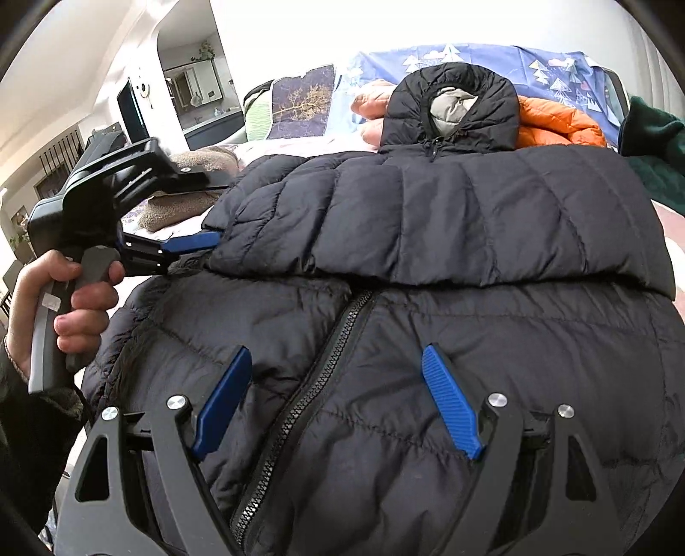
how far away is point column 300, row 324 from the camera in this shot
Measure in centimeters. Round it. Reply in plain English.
Point column 300, row 324 sits about 13 centimeters away.
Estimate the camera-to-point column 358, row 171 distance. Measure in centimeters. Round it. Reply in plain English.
21 centimeters or so.
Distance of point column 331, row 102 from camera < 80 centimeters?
No
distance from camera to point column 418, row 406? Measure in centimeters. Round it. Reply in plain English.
About 9 centimeters from the camera.
